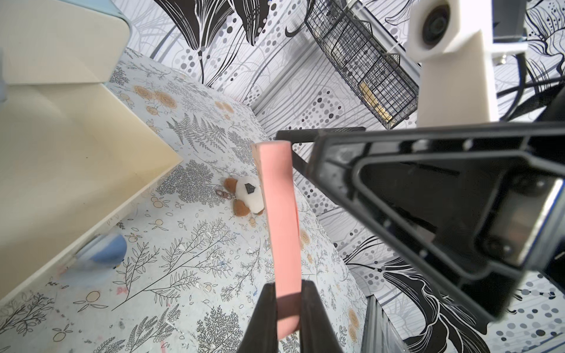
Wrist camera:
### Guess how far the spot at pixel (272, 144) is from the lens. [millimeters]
73 millimeters

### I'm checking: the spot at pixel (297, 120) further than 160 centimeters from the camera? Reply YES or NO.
NO

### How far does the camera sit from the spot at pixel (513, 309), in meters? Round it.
0.48 meters

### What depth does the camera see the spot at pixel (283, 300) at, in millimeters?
79 millimeters

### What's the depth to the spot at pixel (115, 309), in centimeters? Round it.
17 centimeters

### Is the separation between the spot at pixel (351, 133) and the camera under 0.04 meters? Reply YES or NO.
NO

